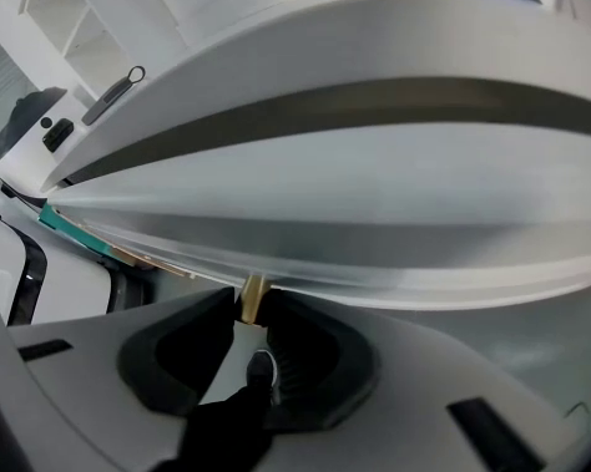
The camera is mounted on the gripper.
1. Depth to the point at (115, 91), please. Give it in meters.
0.196 m
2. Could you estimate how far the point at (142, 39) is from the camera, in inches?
8.3 in
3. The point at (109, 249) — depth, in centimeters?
59.7 cm
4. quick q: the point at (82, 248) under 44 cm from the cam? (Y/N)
N
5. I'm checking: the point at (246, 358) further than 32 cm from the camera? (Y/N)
Y
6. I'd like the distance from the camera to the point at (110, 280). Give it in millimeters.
681 mm
